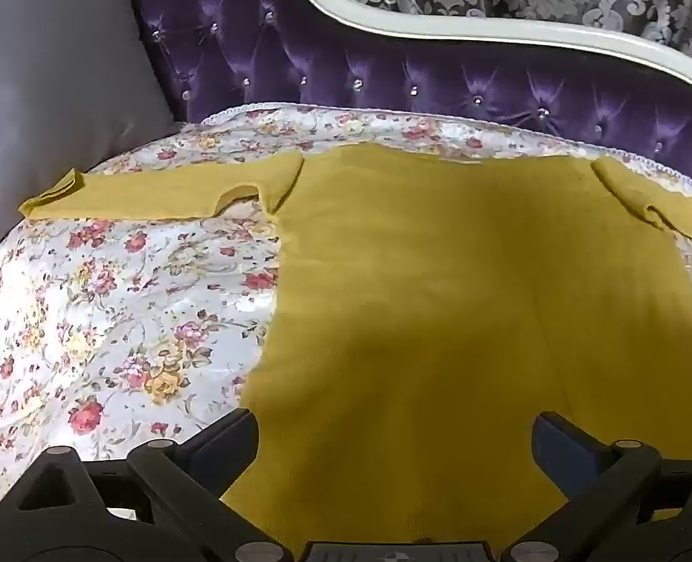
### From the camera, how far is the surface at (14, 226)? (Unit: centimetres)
I'd estimate 47.9 centimetres.

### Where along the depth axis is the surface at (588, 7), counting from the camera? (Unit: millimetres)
Depth: 532 millimetres.

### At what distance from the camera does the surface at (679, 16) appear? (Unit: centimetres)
49.8 centimetres.

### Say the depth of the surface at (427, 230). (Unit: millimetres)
The surface at (427, 230) sits about 419 millimetres away.

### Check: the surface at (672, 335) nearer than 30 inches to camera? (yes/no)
yes

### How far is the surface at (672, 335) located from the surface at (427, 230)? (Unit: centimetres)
23.3 centimetres

